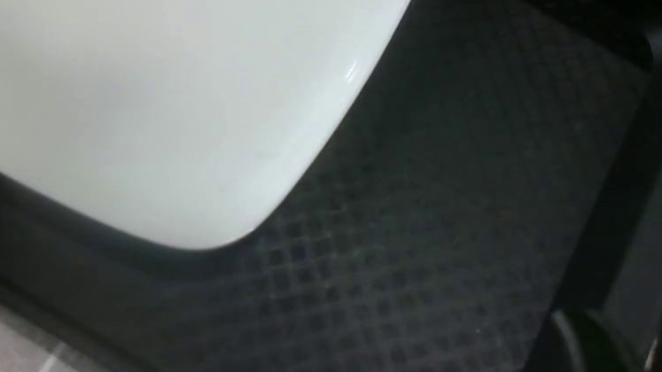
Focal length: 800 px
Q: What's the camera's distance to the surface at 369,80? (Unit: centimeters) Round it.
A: Approximately 40 cm.
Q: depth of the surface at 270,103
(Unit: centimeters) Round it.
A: Approximately 37 cm.
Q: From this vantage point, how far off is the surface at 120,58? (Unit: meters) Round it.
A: Approximately 0.37 m.
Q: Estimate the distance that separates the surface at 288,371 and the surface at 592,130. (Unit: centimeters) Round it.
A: Approximately 20 cm.
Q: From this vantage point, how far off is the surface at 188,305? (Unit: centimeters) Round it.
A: Approximately 35 cm.
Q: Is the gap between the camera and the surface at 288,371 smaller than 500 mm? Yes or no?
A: Yes.
